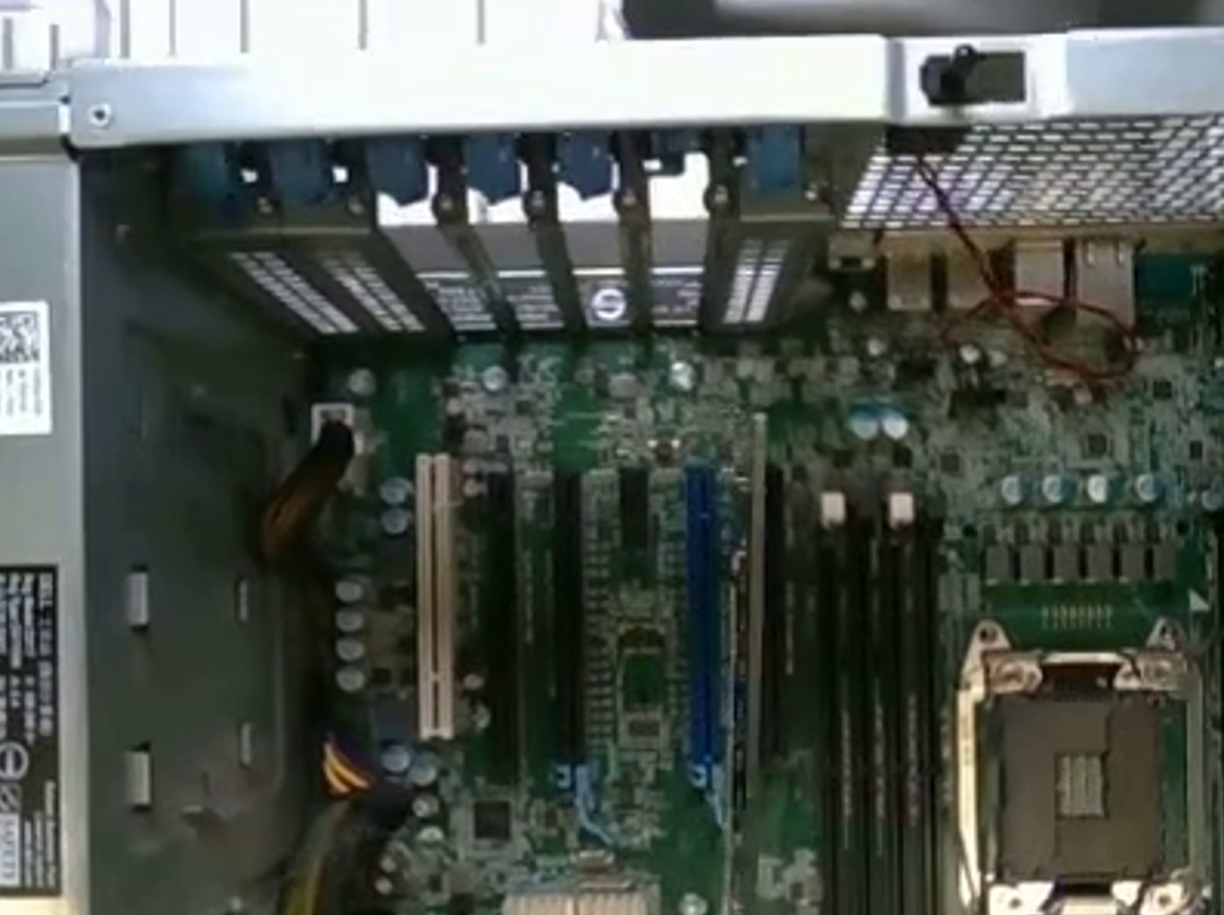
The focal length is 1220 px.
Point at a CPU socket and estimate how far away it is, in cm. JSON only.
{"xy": [1083, 774], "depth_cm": 37.7}
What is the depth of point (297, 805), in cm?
36.4
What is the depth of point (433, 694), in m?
0.37
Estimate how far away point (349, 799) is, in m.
0.31
